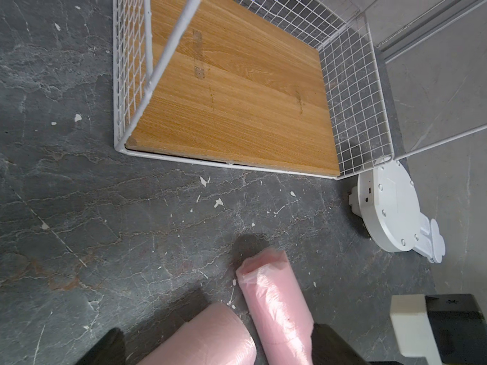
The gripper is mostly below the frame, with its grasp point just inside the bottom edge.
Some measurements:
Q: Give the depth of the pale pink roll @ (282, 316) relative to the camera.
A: About 19.8 cm.
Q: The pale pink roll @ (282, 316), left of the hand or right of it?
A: Right.
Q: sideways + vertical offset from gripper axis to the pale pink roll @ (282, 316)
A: 5.1 cm right, 7.7 cm down.
